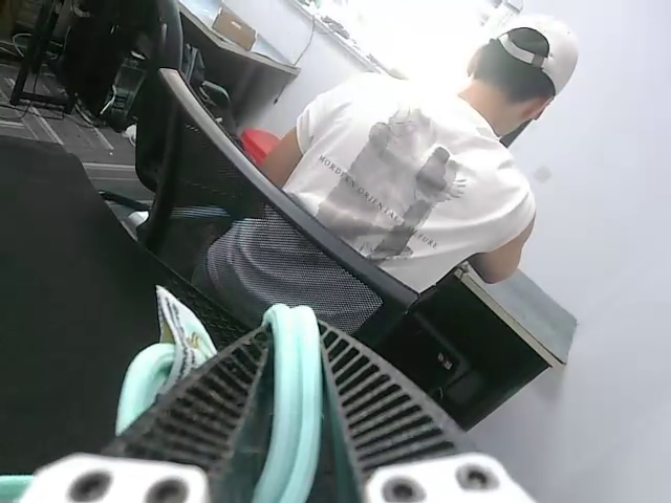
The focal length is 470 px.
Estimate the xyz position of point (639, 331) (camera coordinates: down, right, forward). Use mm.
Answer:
(281, 1010, 1556)

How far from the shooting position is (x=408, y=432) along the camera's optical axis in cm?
9.1

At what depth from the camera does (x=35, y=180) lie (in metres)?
0.641

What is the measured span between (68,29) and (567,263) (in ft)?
6.874

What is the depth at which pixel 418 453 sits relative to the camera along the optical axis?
0.088m

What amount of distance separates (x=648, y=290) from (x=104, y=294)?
5.467 feet

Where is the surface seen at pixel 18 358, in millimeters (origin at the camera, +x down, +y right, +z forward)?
(106, -290, 445)

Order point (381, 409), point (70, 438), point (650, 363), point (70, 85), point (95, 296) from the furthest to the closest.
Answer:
point (70, 85) → point (650, 363) → point (95, 296) → point (70, 438) → point (381, 409)

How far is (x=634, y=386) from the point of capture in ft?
5.035

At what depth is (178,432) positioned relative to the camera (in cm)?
8.9

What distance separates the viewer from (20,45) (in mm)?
2018

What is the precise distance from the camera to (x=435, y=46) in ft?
6.268

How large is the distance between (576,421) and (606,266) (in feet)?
1.761

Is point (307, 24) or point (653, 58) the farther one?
point (307, 24)

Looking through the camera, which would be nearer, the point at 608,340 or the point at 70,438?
the point at 70,438

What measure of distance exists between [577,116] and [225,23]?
1352 mm

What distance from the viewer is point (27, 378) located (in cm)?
43.7

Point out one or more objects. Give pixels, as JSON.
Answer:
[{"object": "ring", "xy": [138, 385]}]
